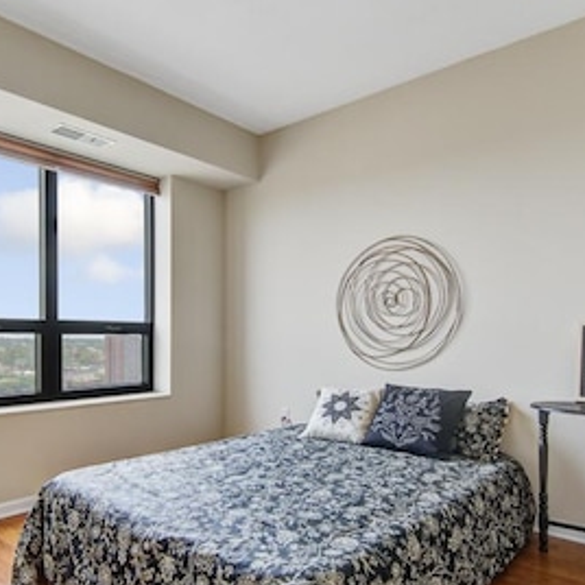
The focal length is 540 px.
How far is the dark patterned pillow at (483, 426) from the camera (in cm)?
287.7
